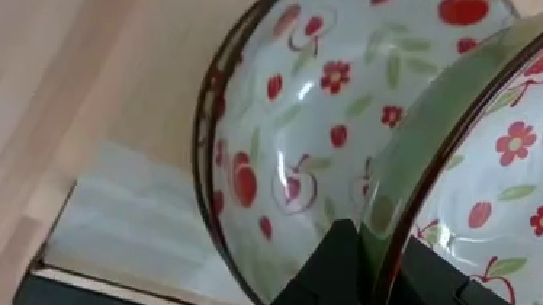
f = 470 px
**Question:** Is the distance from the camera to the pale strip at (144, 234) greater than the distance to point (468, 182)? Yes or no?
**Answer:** Yes

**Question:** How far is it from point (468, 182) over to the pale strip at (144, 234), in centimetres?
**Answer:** Just about 12.0 cm.

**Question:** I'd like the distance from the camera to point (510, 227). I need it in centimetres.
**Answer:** Its depth is about 13.2 cm.

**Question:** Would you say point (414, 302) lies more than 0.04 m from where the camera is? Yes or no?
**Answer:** Yes

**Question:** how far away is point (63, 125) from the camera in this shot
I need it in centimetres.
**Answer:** The depth is 31.3 cm.

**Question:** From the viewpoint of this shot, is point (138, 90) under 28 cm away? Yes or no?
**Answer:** Yes

